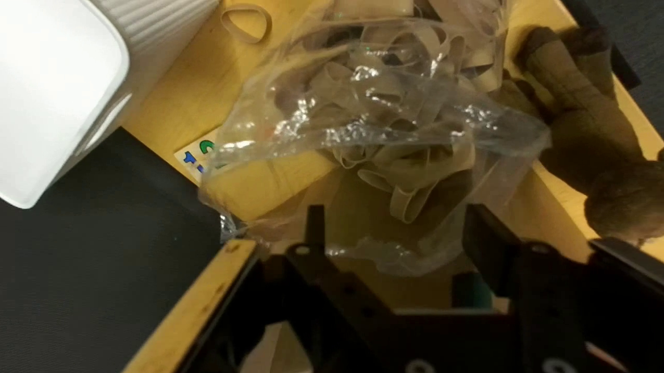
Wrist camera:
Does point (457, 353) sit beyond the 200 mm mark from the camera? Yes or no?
no
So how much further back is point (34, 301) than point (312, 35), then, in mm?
195
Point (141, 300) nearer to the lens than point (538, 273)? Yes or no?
no
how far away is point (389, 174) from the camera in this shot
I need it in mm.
261
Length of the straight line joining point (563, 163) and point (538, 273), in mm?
225
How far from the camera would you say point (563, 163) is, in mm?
286
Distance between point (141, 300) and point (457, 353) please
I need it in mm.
481
